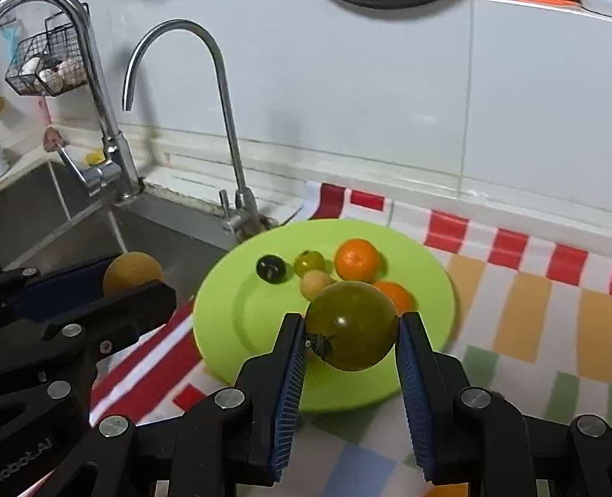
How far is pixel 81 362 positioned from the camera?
3.93 inches

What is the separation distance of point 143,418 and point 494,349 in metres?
0.279

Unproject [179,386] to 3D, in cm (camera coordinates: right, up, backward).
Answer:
(-10.2, -11.0, -28.9)

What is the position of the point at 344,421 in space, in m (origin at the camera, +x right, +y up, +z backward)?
(0.024, -0.120, -0.253)

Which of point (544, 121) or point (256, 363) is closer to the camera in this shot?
point (256, 363)

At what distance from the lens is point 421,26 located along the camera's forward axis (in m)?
0.310

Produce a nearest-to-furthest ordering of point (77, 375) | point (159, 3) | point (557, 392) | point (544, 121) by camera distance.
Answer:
point (77, 375)
point (557, 392)
point (544, 121)
point (159, 3)

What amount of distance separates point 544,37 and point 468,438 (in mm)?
330

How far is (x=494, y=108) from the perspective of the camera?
12.52 inches

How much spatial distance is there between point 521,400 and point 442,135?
0.259 meters

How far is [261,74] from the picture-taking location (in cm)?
44.2

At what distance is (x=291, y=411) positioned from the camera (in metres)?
0.089

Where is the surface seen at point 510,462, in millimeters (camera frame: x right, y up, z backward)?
(35, -39, -56)

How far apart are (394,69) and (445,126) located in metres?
0.076

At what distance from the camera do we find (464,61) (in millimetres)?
308

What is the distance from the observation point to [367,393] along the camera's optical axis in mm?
251

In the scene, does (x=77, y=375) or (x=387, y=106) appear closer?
(x=77, y=375)

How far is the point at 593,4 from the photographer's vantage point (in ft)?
0.718

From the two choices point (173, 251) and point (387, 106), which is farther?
point (173, 251)

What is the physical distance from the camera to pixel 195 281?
0.420m

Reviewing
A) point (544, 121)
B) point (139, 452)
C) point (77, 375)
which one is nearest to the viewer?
point (139, 452)

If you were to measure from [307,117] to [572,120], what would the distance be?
0.956ft

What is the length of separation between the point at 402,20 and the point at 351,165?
0.587ft
